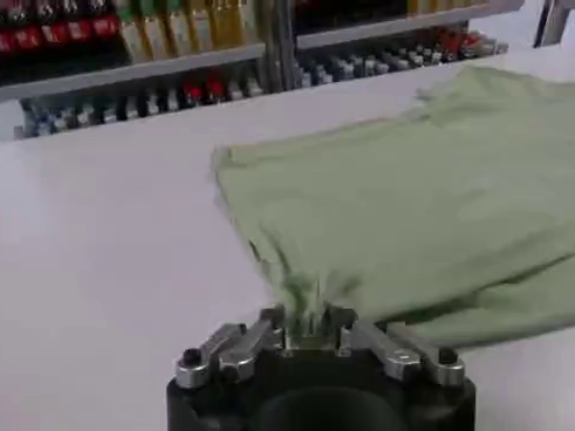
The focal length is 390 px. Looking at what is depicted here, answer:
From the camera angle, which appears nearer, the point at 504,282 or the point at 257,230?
the point at 504,282

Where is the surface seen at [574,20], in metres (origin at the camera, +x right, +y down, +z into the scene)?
(1.713, -1.165, 2.325)

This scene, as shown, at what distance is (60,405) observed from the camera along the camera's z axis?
9.93 inches

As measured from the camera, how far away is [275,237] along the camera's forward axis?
351mm

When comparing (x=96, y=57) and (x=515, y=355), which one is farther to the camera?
(x=96, y=57)

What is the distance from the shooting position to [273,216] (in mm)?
376

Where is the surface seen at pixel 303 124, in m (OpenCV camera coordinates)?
(0.024, -0.132, 0.564)

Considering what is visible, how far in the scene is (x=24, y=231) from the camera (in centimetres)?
41.5

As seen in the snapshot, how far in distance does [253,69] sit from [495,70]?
3.361 feet

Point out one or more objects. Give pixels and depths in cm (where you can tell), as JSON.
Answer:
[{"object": "fabric", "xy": [308, 322]}, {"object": "shirt", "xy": [471, 199], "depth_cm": 37.3}]

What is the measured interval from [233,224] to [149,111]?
42.22 inches

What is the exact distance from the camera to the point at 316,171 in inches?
17.09

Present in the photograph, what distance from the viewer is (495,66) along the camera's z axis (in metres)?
0.68

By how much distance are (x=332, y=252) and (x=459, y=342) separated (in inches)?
4.64

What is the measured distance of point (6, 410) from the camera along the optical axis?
0.832ft

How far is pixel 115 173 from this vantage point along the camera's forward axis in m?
0.49

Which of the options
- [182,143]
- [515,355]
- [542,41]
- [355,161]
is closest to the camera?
[515,355]

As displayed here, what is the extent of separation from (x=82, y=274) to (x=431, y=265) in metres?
0.31
